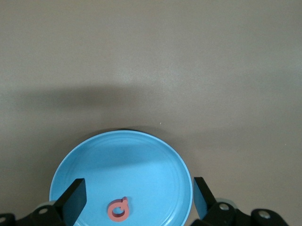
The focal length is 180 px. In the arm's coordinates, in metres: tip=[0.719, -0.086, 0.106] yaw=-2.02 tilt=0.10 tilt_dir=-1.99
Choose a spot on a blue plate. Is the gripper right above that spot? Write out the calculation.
Blue plate: at (141, 160)
Where the gripper would land: (137, 147)
Error right in the image ~ 0.006 m
Error up in the image ~ -0.022 m
Image right, in the arm's axes = (cos(yaw), sin(yaw)) = (cos(-2.02), sin(-2.02)) = (-0.434, -0.901)
Image up, in the arm's axes = (-sin(yaw), cos(yaw)) = (0.901, -0.434)
Move = error right * image right + error up * image up = 0.006 * (-0.434, -0.901) + (-0.022) * (0.901, -0.434) = (-0.022, 0.004) m
Goal = tip + move = (0.719, -0.086) + (-0.022, 0.004) = (0.697, -0.082) m
Distance to move = sqrt((-0.022)**2 + 0.004**2) = 0.022 m
Lined up (within 0.02 m)? 0.022 >= 0.02, so no
